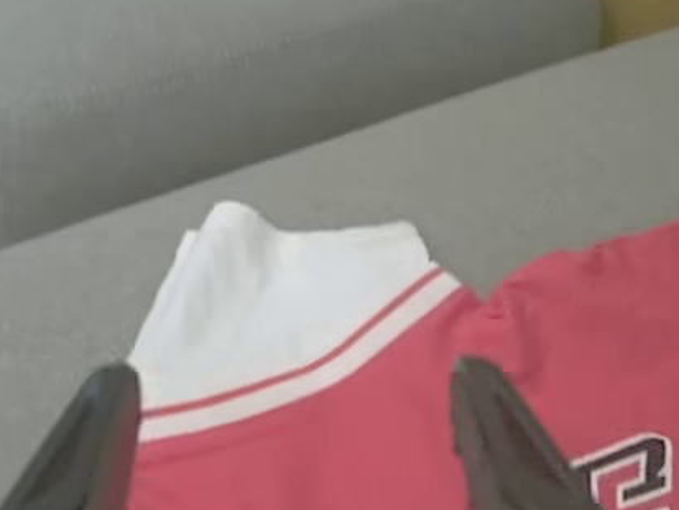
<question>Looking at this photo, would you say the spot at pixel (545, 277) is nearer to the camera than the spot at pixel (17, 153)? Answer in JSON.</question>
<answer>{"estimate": true}</answer>
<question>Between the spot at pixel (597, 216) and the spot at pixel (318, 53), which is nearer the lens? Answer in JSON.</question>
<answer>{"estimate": "spot at pixel (597, 216)"}</answer>
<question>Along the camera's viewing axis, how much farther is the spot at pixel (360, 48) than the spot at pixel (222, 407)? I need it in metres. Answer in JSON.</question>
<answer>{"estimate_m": 0.310}</answer>
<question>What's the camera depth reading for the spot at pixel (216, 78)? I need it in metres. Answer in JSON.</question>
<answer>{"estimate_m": 0.569}</answer>
